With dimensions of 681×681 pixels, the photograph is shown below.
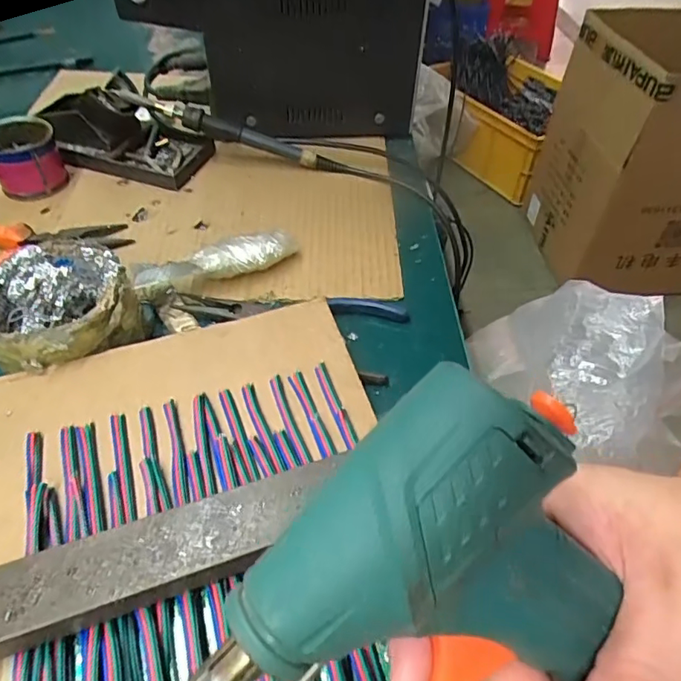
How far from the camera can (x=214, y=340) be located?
0.999 ft

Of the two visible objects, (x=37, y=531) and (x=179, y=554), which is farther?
(x=37, y=531)

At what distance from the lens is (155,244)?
16.35 inches

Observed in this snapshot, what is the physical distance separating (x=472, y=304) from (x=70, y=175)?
1096mm

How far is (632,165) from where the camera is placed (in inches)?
46.90

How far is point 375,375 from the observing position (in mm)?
329

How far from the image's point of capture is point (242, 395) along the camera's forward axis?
0.916 ft

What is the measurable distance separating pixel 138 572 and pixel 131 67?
2.050 feet

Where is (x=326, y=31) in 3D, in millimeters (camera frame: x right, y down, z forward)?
(-12, -247, 427)

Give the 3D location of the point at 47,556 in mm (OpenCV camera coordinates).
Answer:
(-113, 84, 207)

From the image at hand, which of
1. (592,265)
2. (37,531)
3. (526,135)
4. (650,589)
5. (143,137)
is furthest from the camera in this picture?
(526,135)

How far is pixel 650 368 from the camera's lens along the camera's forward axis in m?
0.471

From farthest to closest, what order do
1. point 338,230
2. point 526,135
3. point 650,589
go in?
point 526,135
point 338,230
point 650,589

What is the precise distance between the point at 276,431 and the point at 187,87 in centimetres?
37.3

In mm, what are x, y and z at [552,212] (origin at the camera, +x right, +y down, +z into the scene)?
(591, -357, 1486)

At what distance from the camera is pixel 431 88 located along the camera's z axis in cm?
164.4

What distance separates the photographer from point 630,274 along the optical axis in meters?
1.456

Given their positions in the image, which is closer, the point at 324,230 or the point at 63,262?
the point at 63,262

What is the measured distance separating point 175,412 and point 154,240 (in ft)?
0.639

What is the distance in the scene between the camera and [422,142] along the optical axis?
1.688m

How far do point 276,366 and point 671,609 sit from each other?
0.199 metres

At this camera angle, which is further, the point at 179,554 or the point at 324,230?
the point at 324,230

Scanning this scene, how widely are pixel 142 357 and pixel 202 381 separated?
0.042m
